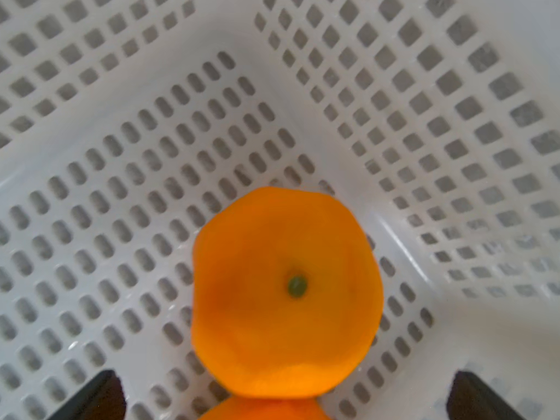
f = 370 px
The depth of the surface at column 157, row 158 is 170 millimeters.
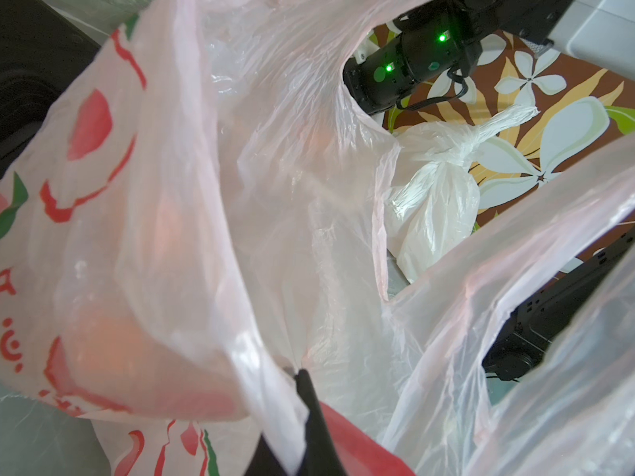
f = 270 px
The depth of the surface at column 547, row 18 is 224 millimeters.
